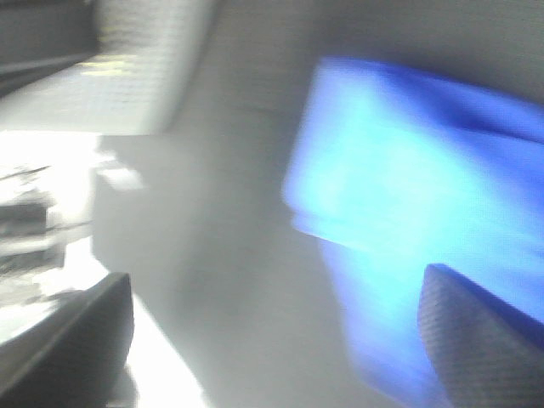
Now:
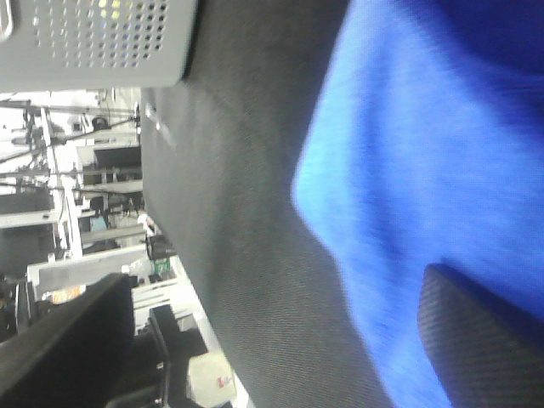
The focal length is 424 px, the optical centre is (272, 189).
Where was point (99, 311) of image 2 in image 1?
on the gripper
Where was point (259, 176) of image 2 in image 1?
[254, 209]
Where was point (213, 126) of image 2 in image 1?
[205, 172]
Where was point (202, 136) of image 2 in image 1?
[190, 180]
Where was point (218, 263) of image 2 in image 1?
[199, 289]
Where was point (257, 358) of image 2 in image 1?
[243, 366]
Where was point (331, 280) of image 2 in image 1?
[324, 279]
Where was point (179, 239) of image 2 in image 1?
[149, 276]
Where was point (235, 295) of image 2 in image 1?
[219, 315]
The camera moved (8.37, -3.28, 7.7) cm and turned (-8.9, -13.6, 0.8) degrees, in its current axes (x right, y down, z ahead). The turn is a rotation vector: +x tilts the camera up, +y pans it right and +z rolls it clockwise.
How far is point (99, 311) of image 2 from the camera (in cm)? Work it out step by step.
Same point in image 1: it moves with the camera, so can't triangulate
Depth by eye: about 9.8 cm
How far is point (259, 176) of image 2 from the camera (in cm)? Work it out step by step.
Same point in image 1: (254, 209)
Lens distortion: small
Corrected for the turn = (254, 209) rotated by (8.9, 13.6, -0.8) degrees = (356, 142)
Disparity in x = 356 - 259 = 97 px
Pixels from centre = 356 - 272 = 84 px
Depth = (focal length * move right - pixels from centre * move ahead) / disparity = (424 * 8.37 - 84 * 7.7) / 97 = (3548.88 - 646.8) / 97 = 2902.08 / 97 = 29.9 cm
